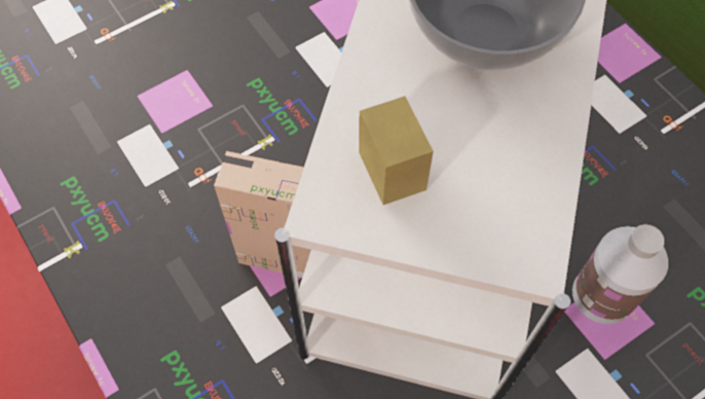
Distance of the bottle @ column 621, row 274 from camera < 30 centimetres? Yes or no?
=> No
How far do you reckon point column 585, row 92 is from the bottle @ column 621, row 274?
=> 22.2 centimetres
How far is point column 585, row 92 from where the picture was taken?
=> 64.3 centimetres
What distance is the bowl @ column 495, row 10 from the camera at?
=> 67.7 centimetres
please estimate depth for the box @ column 258, row 208
=> 76.0 centimetres
